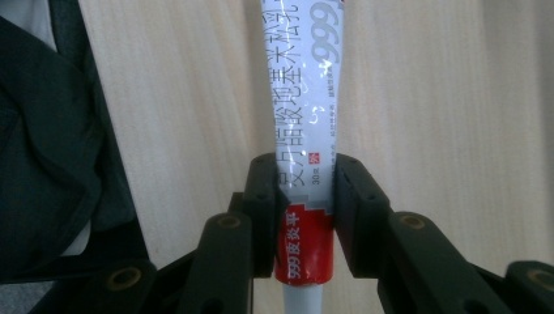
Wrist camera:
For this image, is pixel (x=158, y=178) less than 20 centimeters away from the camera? yes
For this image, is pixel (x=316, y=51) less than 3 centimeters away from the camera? no
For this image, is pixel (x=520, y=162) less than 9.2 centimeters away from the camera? no
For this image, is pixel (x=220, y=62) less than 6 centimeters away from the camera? no
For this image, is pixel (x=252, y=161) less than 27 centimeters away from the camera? yes
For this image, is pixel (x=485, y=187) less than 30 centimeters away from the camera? yes
